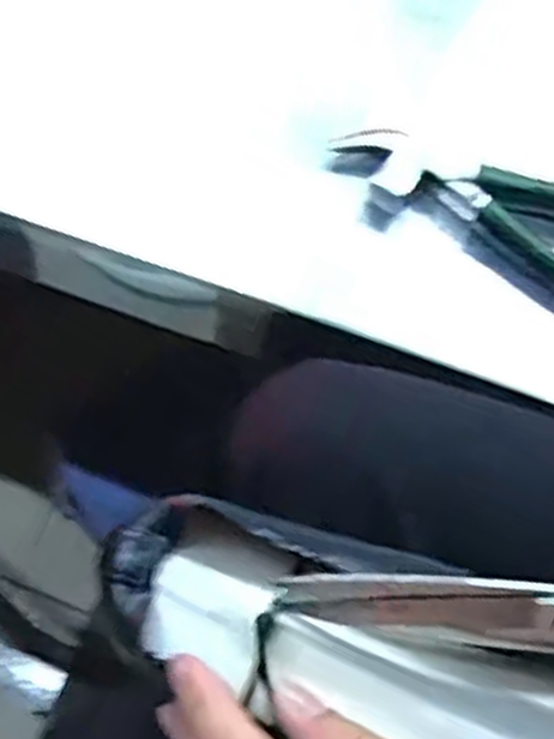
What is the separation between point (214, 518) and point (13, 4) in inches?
15.42

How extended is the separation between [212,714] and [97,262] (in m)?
0.298

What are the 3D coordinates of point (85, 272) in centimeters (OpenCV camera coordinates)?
(-10.1, -4.9, 51.0)

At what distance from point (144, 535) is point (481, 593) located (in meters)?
0.103

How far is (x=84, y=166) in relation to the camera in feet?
1.791

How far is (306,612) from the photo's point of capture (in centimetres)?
28.9

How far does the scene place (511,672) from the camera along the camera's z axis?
28.6 centimetres

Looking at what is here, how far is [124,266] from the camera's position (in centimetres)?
49.0

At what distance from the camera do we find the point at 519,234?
1.610 feet

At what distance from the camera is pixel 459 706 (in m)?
0.282

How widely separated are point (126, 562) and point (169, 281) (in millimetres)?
217

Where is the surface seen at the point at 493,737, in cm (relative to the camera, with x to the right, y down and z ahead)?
(6.4, 10.8, 27.7)

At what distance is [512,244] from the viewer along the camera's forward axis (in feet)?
1.596

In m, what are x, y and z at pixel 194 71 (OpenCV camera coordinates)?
(-0.050, -0.169, 0.586)

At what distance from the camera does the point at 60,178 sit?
1.772ft

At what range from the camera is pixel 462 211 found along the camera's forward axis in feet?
1.629
